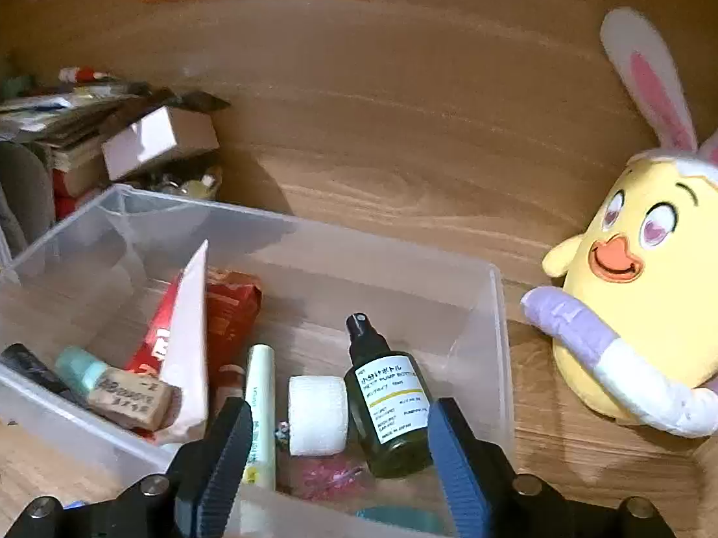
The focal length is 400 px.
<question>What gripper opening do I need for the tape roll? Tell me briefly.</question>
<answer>A gripper closing on the tape roll needs an opening of about 2.6 centimetres.</answer>
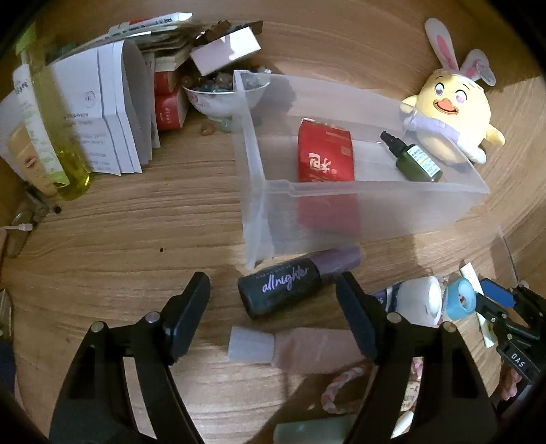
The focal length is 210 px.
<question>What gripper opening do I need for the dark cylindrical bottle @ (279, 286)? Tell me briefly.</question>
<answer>A gripper closing on the dark cylindrical bottle @ (279, 286) needs an opening of about 2.4 centimetres.</answer>
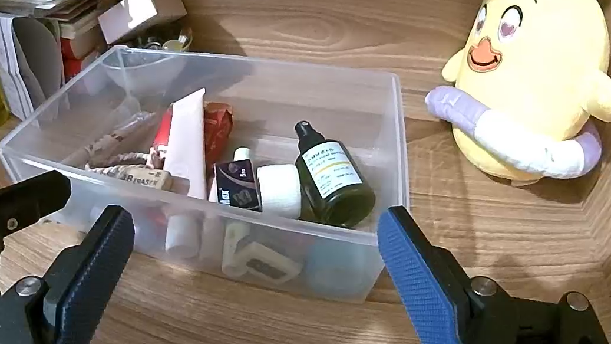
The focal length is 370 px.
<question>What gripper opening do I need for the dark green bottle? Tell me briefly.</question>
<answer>A gripper closing on the dark green bottle needs an opening of about 3.9 centimetres.</answer>
